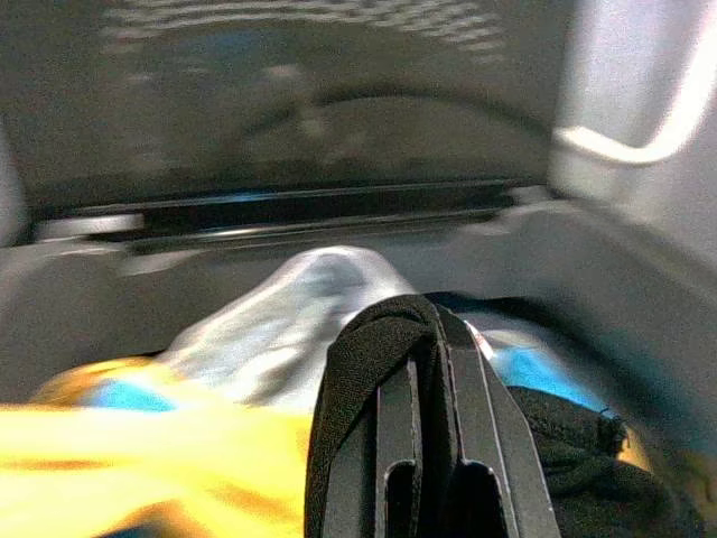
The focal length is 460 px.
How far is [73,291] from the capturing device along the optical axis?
28.3 cm

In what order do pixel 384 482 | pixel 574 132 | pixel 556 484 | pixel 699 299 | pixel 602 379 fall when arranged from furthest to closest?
pixel 574 132 → pixel 602 379 → pixel 699 299 → pixel 556 484 → pixel 384 482

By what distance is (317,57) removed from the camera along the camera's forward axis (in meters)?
0.320

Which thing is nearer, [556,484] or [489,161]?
[556,484]

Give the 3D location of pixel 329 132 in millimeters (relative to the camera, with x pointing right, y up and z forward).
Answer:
(-23, 103, 348)

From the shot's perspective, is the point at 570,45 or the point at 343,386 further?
the point at 570,45

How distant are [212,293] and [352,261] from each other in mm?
112

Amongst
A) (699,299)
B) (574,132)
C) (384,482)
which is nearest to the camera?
(384,482)

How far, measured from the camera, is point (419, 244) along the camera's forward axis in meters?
0.375

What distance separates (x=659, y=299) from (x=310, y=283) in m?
0.230

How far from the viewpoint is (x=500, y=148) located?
0.385 m

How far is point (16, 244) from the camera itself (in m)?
0.285

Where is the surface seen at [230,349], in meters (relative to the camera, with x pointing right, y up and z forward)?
(-0.082, -0.051, 0.285)

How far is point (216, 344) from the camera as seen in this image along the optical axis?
28.5 cm

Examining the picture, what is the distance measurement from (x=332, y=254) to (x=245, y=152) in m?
0.107

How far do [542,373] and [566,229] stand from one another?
0.377ft

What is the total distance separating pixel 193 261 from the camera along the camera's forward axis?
0.325 metres

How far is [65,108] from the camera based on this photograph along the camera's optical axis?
27.9 cm

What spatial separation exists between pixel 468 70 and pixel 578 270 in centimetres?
17.8

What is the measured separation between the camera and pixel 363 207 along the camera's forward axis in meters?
0.372

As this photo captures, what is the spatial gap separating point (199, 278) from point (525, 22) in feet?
1.021

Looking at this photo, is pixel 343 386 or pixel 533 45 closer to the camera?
pixel 343 386

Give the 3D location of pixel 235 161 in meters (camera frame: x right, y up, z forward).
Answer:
(-0.092, 0.078, 0.336)
